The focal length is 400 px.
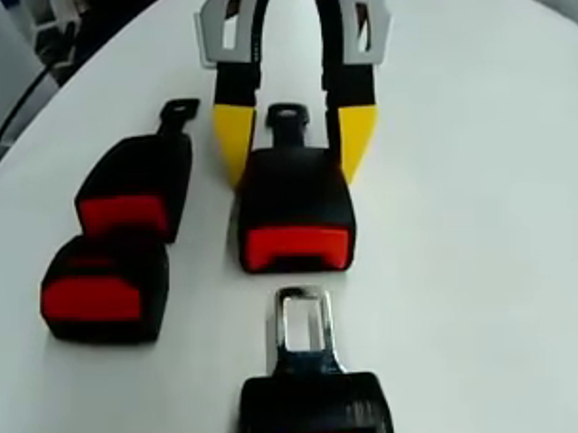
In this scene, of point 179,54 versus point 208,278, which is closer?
point 208,278

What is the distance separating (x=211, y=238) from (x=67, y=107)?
0.231 metres

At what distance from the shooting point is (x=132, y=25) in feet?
1.664

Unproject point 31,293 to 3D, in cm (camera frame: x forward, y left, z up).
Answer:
(17.3, 13.2, -3.4)

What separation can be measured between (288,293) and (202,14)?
0.147 metres

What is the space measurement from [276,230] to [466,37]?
0.516m

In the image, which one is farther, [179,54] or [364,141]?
[179,54]

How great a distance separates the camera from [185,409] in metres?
0.136

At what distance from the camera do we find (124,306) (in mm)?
142

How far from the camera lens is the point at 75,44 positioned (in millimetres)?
1386

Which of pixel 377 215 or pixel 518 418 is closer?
pixel 518 418

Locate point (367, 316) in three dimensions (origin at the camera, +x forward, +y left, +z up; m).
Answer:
(0.168, -0.034, -0.043)

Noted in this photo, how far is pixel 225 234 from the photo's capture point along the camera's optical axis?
202 millimetres

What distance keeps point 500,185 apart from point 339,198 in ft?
0.452

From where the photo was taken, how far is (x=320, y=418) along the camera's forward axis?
105mm

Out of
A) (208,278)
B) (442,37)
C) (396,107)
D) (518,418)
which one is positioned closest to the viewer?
(518,418)

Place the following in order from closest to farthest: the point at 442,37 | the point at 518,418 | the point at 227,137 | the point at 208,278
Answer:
the point at 518,418
the point at 208,278
the point at 227,137
the point at 442,37

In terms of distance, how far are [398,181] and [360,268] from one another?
0.250 ft

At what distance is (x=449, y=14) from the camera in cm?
61.5

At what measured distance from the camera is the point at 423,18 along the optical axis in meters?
0.566

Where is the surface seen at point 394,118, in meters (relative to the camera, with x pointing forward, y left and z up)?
(0.297, -0.080, 0.077)

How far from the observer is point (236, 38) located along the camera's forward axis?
0.191 m

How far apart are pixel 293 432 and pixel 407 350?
0.073 metres
